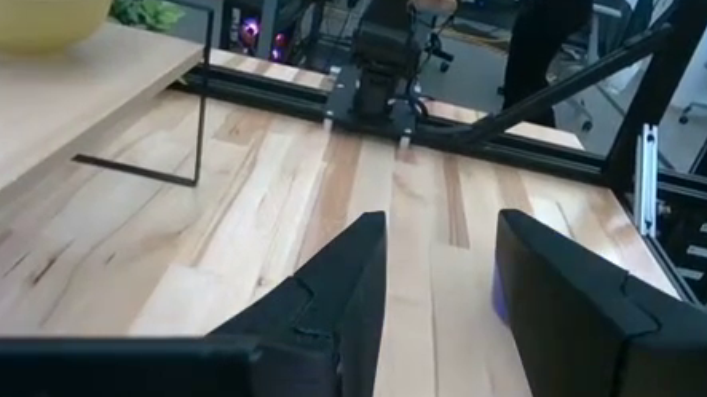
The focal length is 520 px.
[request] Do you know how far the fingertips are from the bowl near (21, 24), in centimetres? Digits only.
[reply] 33.2
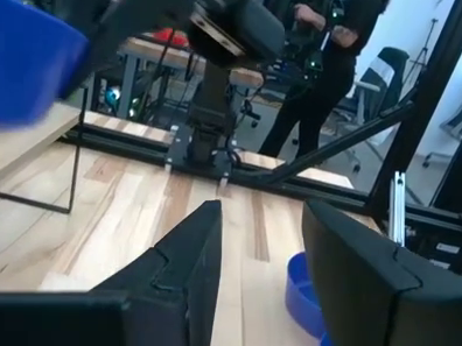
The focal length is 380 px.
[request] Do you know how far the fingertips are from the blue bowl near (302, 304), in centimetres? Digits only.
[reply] 36.2
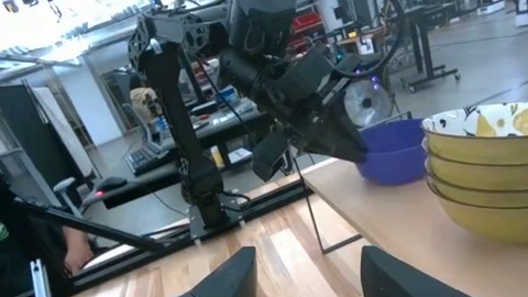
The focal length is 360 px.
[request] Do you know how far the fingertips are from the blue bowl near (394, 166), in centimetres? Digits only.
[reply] 32.4
